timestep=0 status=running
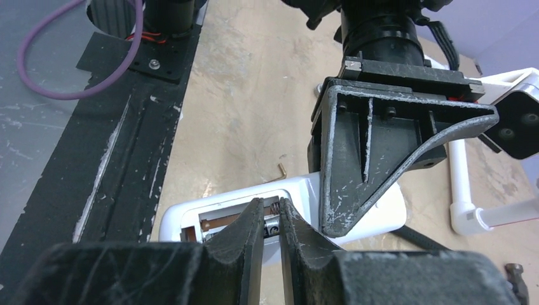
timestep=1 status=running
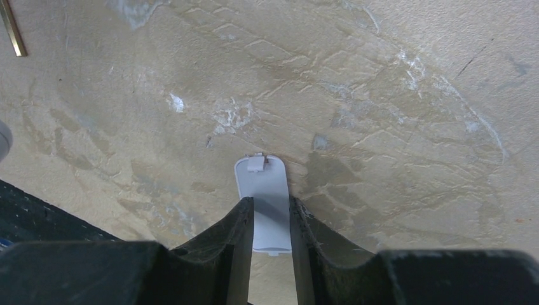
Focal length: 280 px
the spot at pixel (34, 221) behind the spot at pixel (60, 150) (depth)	3 centimetres
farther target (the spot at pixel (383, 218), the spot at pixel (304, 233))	the spot at pixel (383, 218)
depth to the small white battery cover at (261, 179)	15 centimetres
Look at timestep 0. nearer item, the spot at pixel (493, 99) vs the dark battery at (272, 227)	the dark battery at (272, 227)
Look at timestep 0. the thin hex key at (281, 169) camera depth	36 centimetres
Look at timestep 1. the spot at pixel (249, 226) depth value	11 centimetres
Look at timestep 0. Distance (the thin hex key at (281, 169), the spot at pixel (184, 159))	12 centimetres
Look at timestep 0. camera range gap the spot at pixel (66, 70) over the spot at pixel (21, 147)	5 centimetres
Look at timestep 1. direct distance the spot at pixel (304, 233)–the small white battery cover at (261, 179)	6 centimetres
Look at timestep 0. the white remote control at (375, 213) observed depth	16 centimetres
